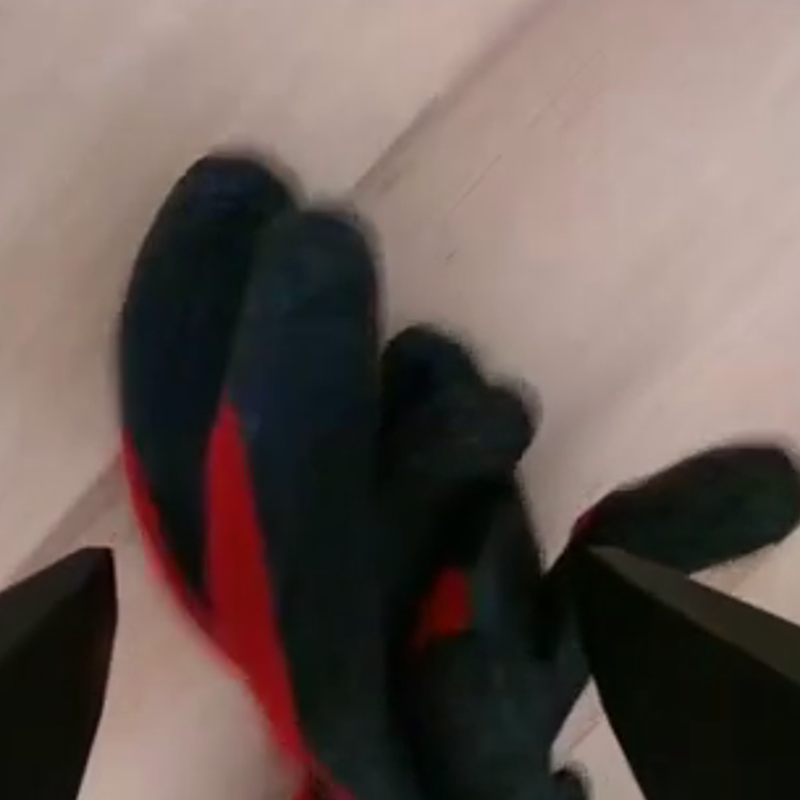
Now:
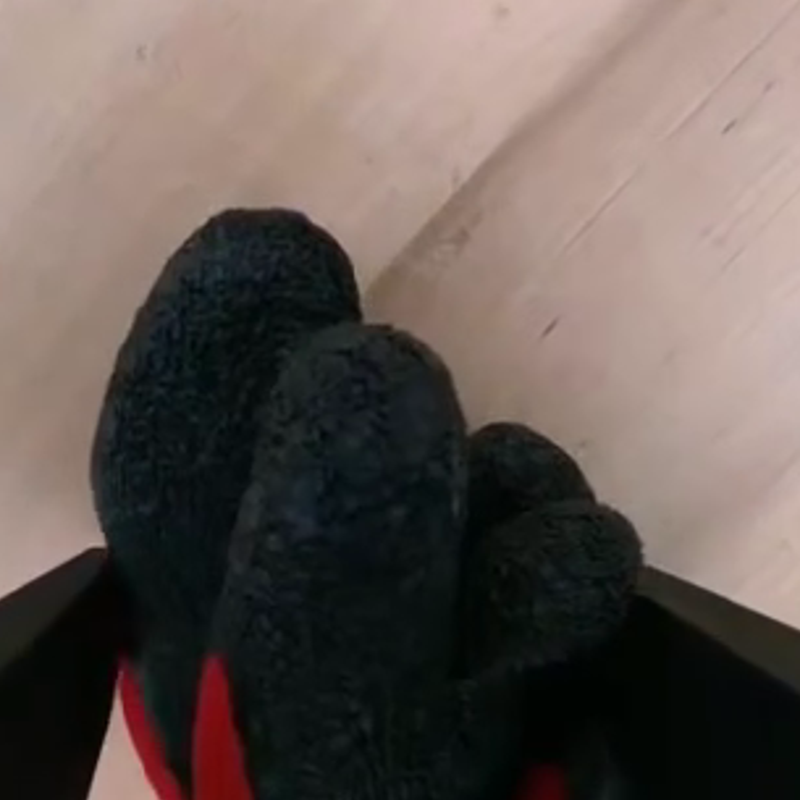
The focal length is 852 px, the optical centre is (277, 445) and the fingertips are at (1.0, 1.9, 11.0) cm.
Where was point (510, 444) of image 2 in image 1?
[424, 342]
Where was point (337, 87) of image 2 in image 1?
[289, 88]
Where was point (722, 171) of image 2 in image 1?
[565, 154]
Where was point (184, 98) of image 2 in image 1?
[182, 87]
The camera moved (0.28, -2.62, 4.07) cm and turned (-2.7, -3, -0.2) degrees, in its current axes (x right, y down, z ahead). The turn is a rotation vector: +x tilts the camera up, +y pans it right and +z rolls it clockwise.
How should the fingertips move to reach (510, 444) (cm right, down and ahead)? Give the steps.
In image 1: (424, 342)
Lens distortion: small
With the camera's turn undone = (424, 342) rotated by (2.7, 3, 0.2) degrees = (472, 300)
Disparity in y = 300 - 444 = -144 px
Pixels from centre = 300 - 445 = -145 px
Depth = (focal length * move down - pixels from centre * move ahead) / disparity = (852 * (-2.62) - (-145) * 4.07) / (-144) = (-2232.24 - (-590.15)) / (-144) = -1642.09 / (-144) = 11.4 cm
Right of the camera = (x - centre x) * depth / focal length = (510 - 277) * 11.4 / 852 = 3.1 cm
Down from the camera = (y - centre y) * depth / focal length = (444 - 445) * 11.4 / 852 = 0.0 cm
Offset = (right, down, depth) - fingertips = (3.1, 0.0, 11.4) - (1.0, 1.9, 11.0) = (2.1, -1.9, 0.4) cm
Between the fingers? maybe
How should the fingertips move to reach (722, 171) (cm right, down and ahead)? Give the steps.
In image 1: (565, 154)
Lens distortion: small
With the camera's turn undone = (565, 154) rotated by (2.7, 3, 0.2) degrees = (622, 103)
Disparity in x = 622 - 722 = -100 px
Pixels from centre = 622 - 277 = 345 px
Depth = (focal length * move right - pixels from centre * move ahead) / disparity = (852 * 0.28 - 345 * 4.07) / (-100) = (238.56 - 1404.15) / (-100) = -1165.59 / (-100) = 11.7 cm
Right of the camera = (x - centre x) * depth / focal length = (722 - 277) * 11.7 / 852 = 6.1 cm
Down from the camera = (y - centre y) * depth / focal length = (171 - 445) * 11.7 / 852 = -3.8 cm
Offset = (right, down, depth) - fingertips = (6.1, -3.8, 11.7) - (1.0, 1.9, 11.0) = (5.1, -5.7, 0.7) cm
Between the fingers? no
